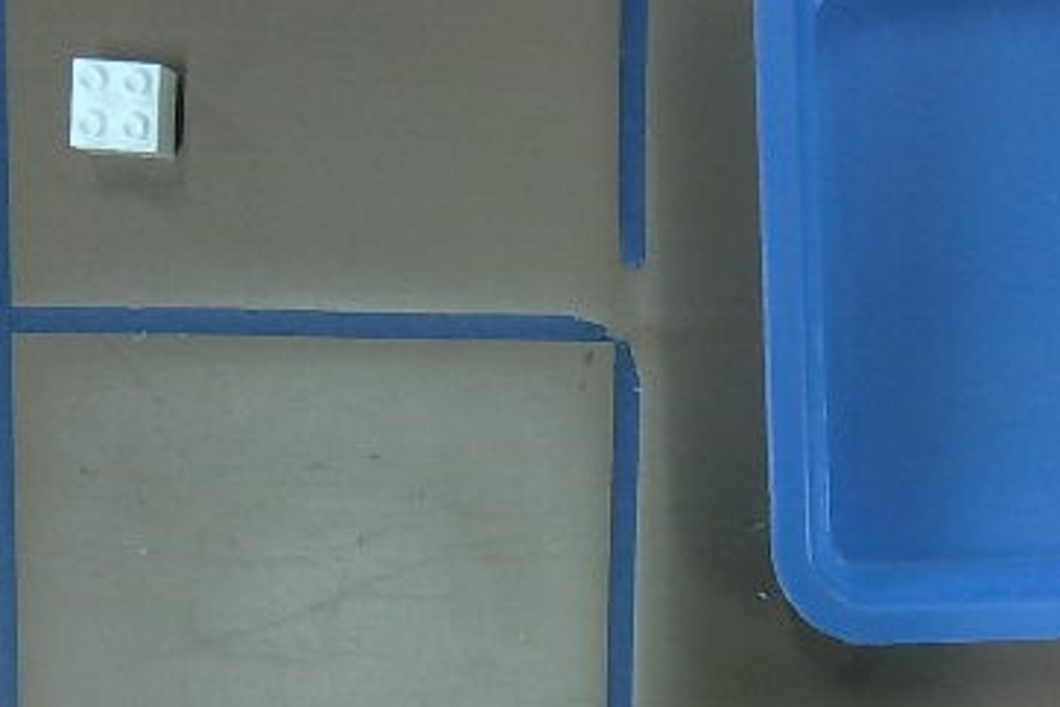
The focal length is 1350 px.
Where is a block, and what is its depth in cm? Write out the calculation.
Location: (124, 103)
Opposite edges: (71, 108), (176, 108)
Size in pixels = 176 − 71 = 105 px
Physical size ≈ 3.7 cm
Distance from the camera = focal length × physical size ÷ size in pixels = 1350 × 3.7 ÷ 105 = 47.6 cm
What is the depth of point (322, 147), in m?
0.511
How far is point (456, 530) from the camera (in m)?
0.523
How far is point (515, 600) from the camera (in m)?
0.526
